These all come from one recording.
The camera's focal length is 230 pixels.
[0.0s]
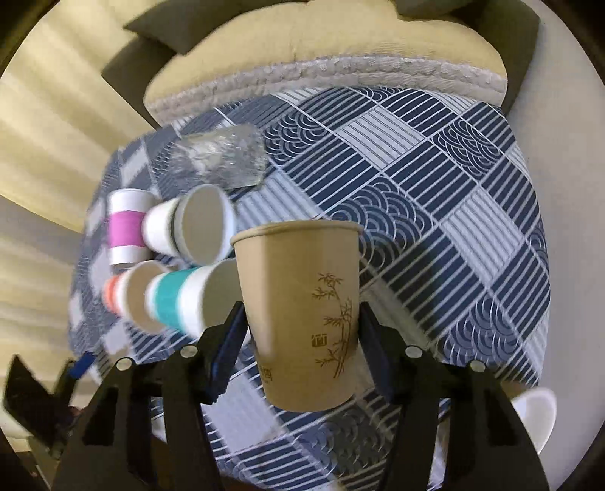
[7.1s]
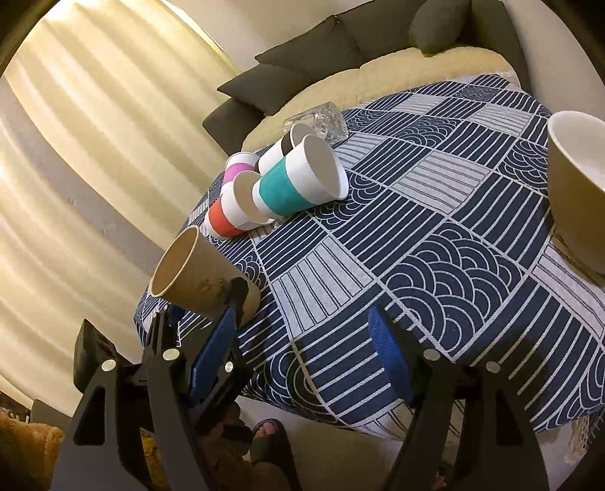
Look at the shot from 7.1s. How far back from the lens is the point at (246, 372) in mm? 134 mm
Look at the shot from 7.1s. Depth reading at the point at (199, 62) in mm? 1037 mm
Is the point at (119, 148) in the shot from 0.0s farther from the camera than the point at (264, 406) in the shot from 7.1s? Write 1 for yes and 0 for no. 0
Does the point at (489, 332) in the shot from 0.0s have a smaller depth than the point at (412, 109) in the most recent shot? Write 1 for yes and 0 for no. 1
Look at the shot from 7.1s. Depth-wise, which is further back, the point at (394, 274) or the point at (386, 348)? The point at (394, 274)
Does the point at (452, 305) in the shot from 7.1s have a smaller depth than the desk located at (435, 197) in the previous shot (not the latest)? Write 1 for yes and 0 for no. 1
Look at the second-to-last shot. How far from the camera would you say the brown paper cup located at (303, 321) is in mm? 89 mm
